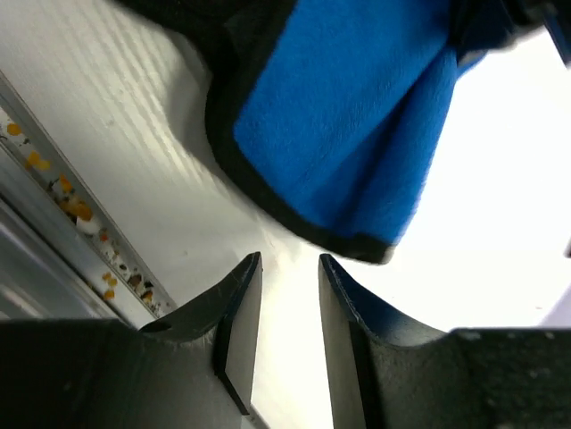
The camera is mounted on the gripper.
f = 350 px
Q1. Using depth, how far is the point at (345, 408) from the point at (181, 376)? No need to be exact.
A1. 4 cm.

Q2. Report the depth value at the point at (522, 222). No need to be exact.
A2. 40 cm.

Q3. I'd like the distance from the camera to the point at (345, 408). No need to be exact.
A3. 8 cm.

Q4. What distance is the point at (304, 64) from the camera at? No need to be exact.
A4. 13 cm.

